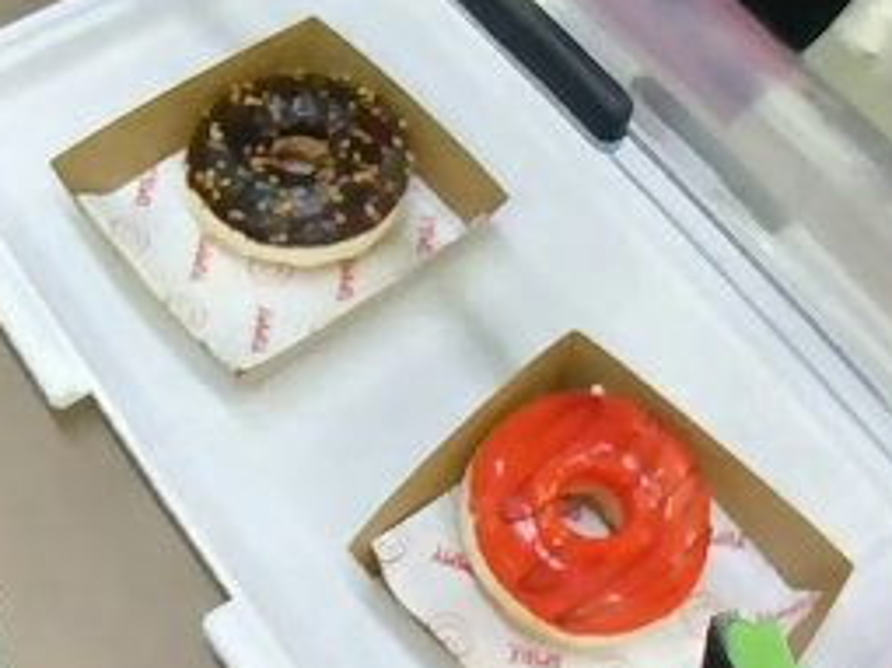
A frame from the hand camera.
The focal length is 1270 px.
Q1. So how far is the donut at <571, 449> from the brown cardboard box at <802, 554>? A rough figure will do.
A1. 4 inches

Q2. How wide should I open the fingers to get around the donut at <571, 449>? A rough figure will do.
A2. 4 inches

